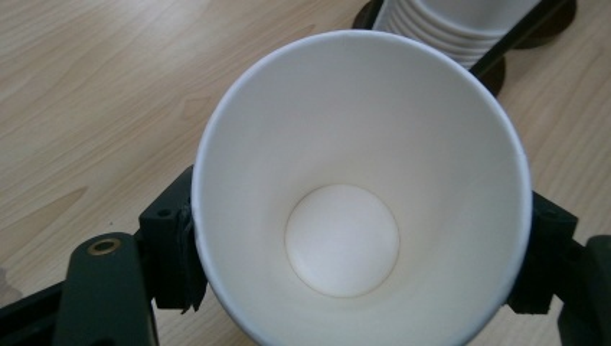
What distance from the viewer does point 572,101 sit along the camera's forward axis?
0.217 m

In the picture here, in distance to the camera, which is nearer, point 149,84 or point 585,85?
point 149,84

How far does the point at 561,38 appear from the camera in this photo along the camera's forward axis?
0.239 metres

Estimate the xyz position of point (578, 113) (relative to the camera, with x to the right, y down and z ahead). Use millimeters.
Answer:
(190, -41, 214)

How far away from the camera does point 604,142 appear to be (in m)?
0.207

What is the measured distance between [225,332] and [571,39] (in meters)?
0.316

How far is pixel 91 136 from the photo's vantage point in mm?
176

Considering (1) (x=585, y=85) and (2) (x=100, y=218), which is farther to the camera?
(1) (x=585, y=85)

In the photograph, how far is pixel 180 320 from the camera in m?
0.147

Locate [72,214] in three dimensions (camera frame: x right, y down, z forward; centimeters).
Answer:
(-12.0, 2.2, 16.0)

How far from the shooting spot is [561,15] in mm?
233

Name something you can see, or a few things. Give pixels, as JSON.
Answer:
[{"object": "cup", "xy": [360, 188]}]

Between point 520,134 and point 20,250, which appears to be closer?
point 20,250

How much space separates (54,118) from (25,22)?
78 millimetres

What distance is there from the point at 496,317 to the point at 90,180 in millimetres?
226

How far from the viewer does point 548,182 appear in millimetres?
192

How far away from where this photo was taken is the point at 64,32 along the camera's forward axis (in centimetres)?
20.0

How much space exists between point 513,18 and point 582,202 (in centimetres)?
12.5
